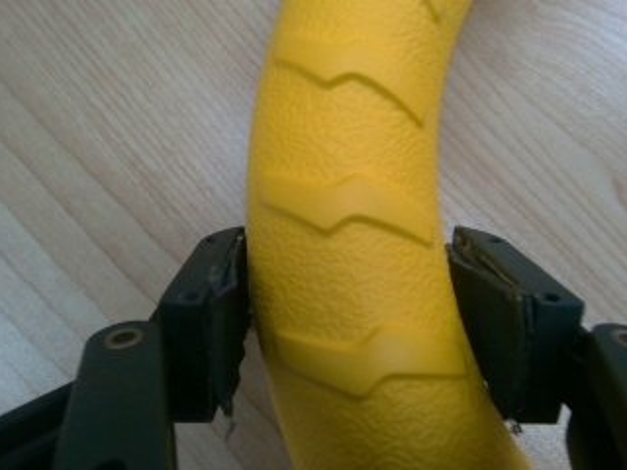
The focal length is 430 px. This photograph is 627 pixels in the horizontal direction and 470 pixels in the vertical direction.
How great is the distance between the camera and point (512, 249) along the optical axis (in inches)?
3.15

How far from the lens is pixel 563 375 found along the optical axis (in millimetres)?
66

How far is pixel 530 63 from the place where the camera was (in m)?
0.124

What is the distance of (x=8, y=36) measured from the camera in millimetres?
121

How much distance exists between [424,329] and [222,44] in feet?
0.328

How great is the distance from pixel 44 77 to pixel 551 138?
14.5 centimetres

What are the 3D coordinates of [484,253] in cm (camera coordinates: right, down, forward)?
(3.2, 0.3, 7.9)

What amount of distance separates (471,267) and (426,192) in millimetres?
18

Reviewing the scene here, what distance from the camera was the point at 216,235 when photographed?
88mm

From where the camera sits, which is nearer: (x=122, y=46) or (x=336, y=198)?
(x=336, y=198)

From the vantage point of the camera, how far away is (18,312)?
10.8 cm

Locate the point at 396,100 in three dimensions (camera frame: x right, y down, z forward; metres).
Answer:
(0.014, -0.022, 0.071)

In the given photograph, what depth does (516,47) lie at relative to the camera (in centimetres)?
12.5

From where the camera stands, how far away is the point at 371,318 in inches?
2.51

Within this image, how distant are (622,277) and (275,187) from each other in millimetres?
101

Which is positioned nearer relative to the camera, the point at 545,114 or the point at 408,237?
the point at 408,237

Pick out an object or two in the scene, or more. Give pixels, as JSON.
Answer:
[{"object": "ring", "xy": [349, 196]}]
